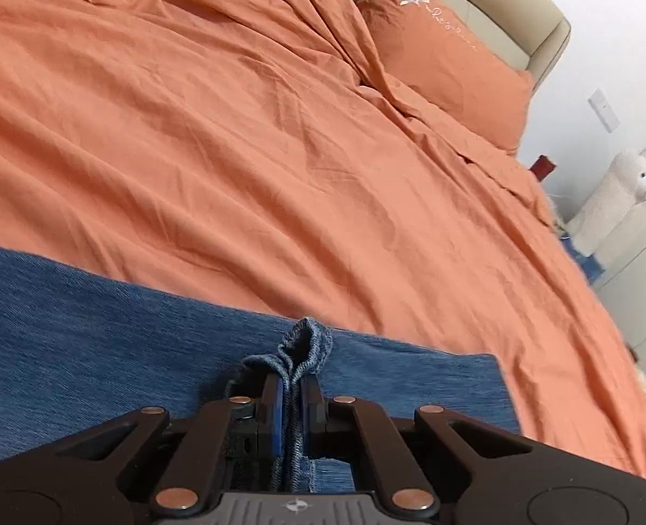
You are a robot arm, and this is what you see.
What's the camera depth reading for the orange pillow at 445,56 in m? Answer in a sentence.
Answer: In camera coordinates, the orange pillow at 445,56 has a depth of 0.849m.
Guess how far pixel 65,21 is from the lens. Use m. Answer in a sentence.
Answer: In this image, the depth of pixel 65,21 is roughly 0.320m.
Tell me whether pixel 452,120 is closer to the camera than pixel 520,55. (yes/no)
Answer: yes
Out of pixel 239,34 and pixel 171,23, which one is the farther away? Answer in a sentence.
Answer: Between pixel 239,34 and pixel 171,23, the one lying at greater depth is pixel 239,34.
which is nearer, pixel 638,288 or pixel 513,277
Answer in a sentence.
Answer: Comparing how far pixel 638,288 and pixel 513,277 are from the camera, the nearer is pixel 513,277.
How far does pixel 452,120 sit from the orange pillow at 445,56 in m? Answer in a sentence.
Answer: The distance of the orange pillow at 445,56 from pixel 452,120 is about 0.178m.
